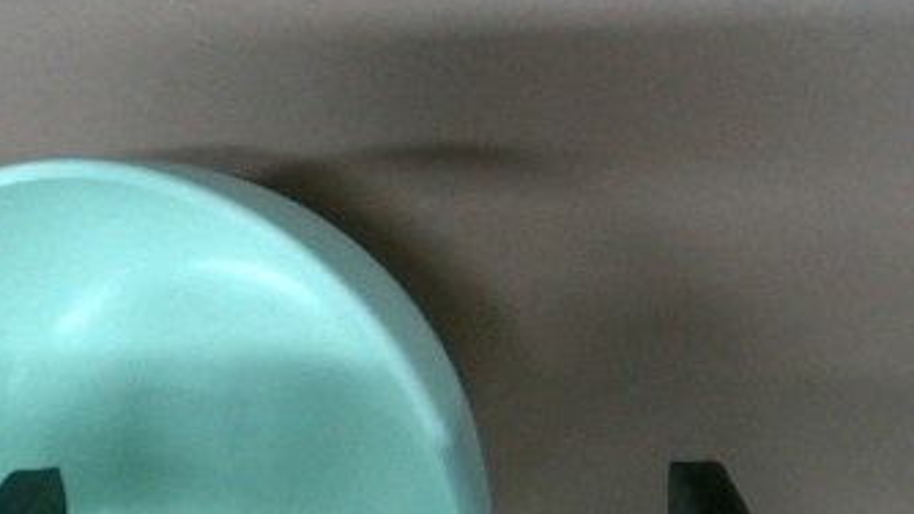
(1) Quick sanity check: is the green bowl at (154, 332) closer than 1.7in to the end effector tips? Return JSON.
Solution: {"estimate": false}
